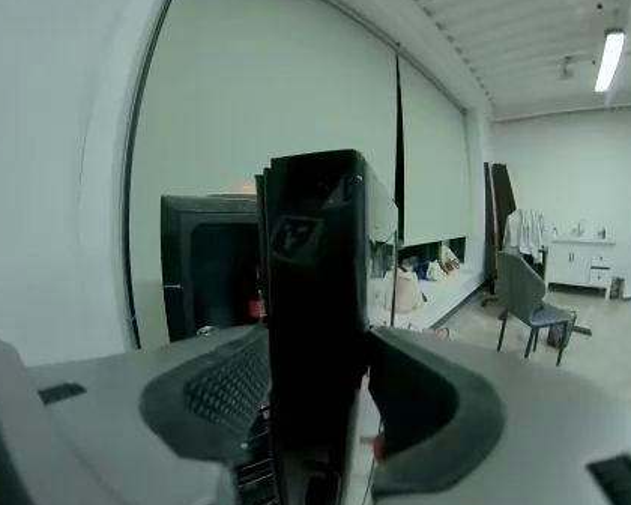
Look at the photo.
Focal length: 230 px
I want the one farther from the camera, the spot at (215, 108) or the spot at (502, 268).
1: the spot at (215, 108)
2: the spot at (502, 268)
-> 2
Compute the depth of the spot at (191, 226) in camera coordinates.
1: 0.25m
2: 0.82m
3: 1.48m
4: 0.46m
-> 1
If I'm looking through this camera, how far away is the spot at (440, 188)?
1: 1.07m
2: 0.54m
3: 0.27m
4: 2.12m
-> 4
which is nearer, the spot at (431, 21) or the spot at (120, 223)
1: the spot at (431, 21)
2: the spot at (120, 223)
-> 2
Work out how far the spot at (212, 149) is from the camera's viewpoint.
1: 1.70m
2: 0.83m
3: 0.41m
4: 3.47m
-> 2
How far is the spot at (191, 226) from the spot at (502, 268)?
1: 1.75m
2: 0.81m
-> 1
How far is the spot at (212, 149) away from the spot at (431, 21)?
1: 1.52m
2: 0.98m
3: 3.67m
4: 2.36m
-> 4
